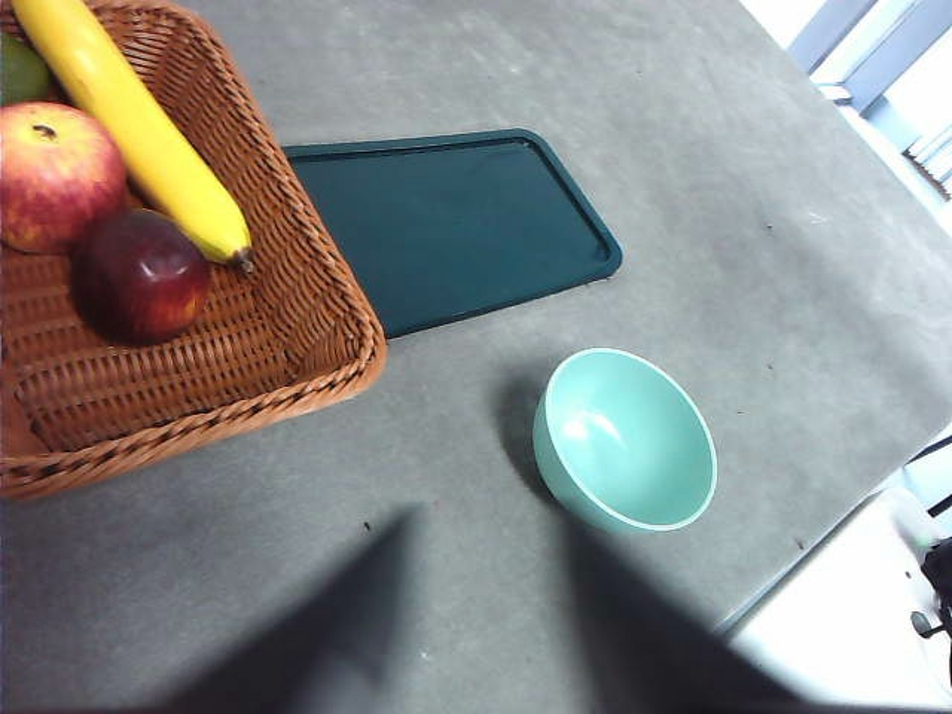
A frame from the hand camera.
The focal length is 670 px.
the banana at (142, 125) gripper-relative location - Left: 193 millimeters / up: 60 millimeters / forward: 294 millimeters.
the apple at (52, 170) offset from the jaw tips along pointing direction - 225 millimeters.
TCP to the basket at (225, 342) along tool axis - 254 millimeters.
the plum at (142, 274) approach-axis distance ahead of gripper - 205 millimeters.
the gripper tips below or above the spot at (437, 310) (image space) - Below.
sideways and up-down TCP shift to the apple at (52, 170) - Left: 205 millimeters / up: 42 millimeters.
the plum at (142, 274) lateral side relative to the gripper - Left.
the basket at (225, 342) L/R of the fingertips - Left.
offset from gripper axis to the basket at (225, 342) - Left: 148 millimeters / down: 54 millimeters.
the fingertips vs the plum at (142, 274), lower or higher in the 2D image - Lower.
